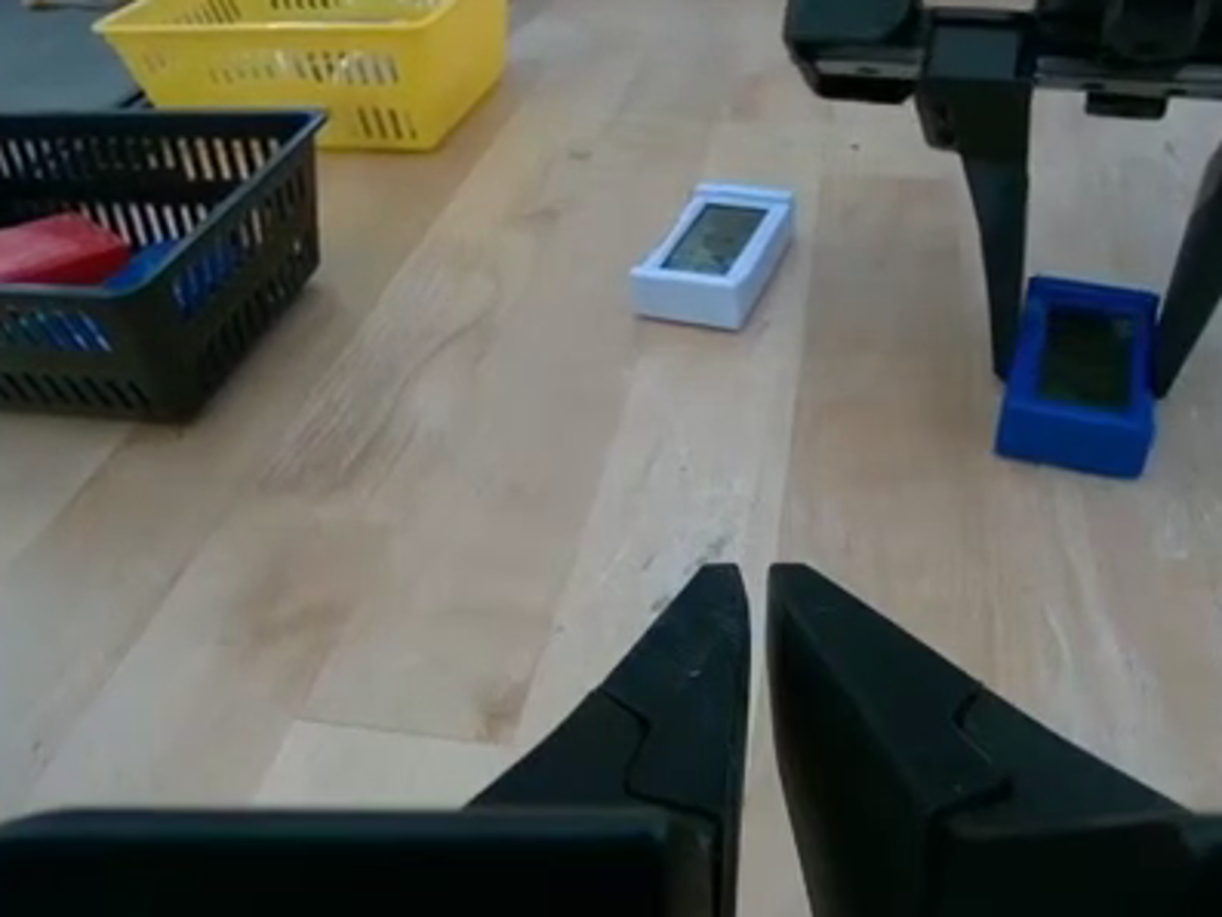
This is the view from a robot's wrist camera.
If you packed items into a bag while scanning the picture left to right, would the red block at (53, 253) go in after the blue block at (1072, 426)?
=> No.
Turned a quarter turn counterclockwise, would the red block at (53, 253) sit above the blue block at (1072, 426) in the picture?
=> No.
